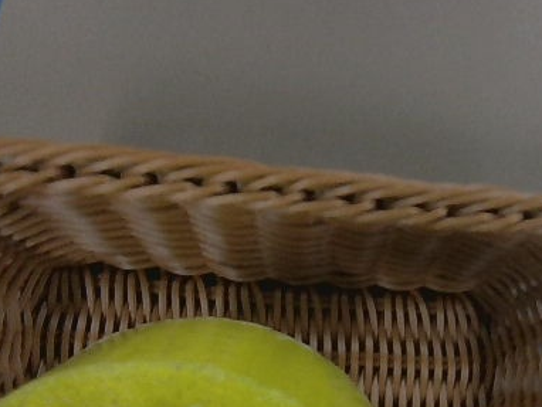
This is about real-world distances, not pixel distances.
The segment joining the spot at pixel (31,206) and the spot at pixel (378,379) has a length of 132 mm.
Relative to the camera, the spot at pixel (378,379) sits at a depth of 239 mm.
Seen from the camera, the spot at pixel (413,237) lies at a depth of 210 mm.
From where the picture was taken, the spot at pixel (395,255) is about 225 mm away.
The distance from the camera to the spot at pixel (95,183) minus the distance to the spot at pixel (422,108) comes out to -67 mm.
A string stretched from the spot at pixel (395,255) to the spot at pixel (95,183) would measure 101 mm.
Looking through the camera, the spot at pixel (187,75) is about 267 mm away.
